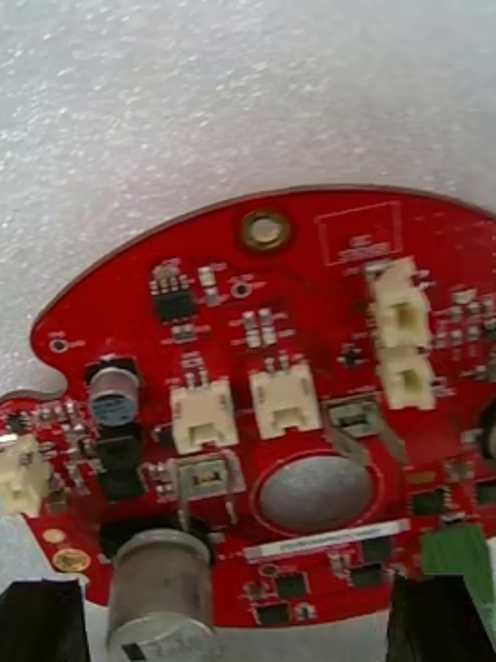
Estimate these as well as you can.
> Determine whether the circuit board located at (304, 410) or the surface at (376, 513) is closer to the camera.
circuit board located at (304, 410)
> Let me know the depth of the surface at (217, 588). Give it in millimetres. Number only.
128
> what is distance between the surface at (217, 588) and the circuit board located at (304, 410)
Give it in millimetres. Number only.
47
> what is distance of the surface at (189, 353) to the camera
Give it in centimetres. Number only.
9.5
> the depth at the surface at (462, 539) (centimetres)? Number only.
12.1
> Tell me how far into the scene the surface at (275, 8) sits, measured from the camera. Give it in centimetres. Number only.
8.8
